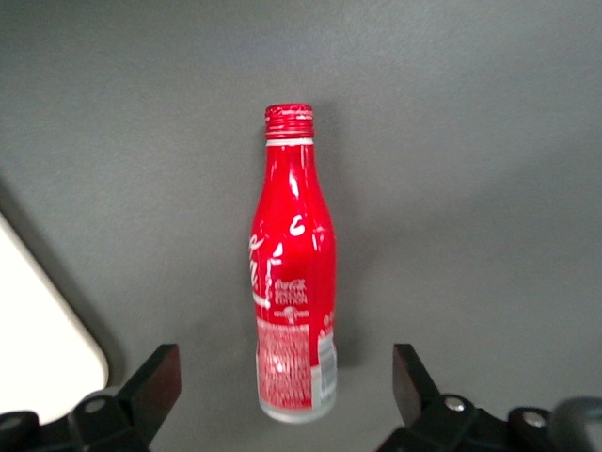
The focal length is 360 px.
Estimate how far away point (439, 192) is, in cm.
23.9
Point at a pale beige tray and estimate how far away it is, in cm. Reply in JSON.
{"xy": [42, 325], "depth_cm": 25.2}
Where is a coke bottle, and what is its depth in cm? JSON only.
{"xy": [293, 282], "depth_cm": 19.9}
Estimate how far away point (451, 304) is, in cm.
25.5
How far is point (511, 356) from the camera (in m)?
0.264
